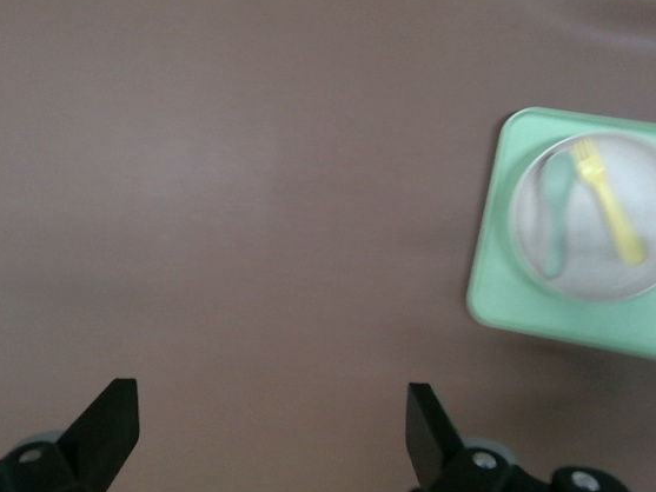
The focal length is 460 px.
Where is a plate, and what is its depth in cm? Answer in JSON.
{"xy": [640, 168], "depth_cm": 53.2}
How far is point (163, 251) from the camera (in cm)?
60.8
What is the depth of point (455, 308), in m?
0.567
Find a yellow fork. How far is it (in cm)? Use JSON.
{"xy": [589, 165], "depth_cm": 53.7}
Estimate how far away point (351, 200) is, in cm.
57.7
